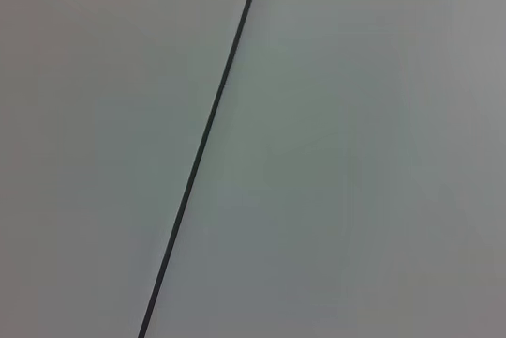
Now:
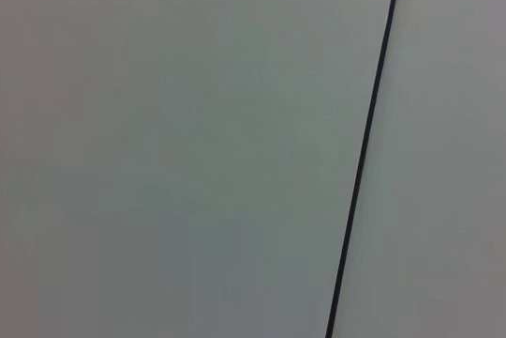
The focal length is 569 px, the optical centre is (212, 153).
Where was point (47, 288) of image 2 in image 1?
out of view
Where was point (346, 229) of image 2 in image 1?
[208, 119]
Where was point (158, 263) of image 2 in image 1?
[16, 138]
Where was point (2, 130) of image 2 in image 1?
out of view
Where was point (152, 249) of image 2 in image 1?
[10, 124]
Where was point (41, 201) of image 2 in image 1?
out of view
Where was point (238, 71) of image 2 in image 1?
out of view
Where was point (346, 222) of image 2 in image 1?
[209, 112]
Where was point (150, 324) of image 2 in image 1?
[2, 196]
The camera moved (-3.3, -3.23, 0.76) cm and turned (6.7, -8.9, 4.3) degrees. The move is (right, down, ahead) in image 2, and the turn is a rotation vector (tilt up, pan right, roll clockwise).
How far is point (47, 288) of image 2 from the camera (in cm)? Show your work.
Same point in image 1: out of view, so can't triangulate
Depth: about 39.4 cm
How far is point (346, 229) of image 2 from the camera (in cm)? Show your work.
Same point in image 1: (208, 119)
Lens distortion: small
Without the rotation = (208, 119) rotated by (-6.7, 8.9, -4.3) degrees = (297, 183)
Disparity in x = 297 - 346 = -49 px
Pixels from centre = 297 - 212 = 85 px
Depth = (focal length * move right - pixels from centre * move ahead) / disparity = (569 * (-3.3) - 85 * 0.76) / (-49) = (-1877.7 - 64.6) / (-49) = -1942.3 / (-49) = 39.6 cm
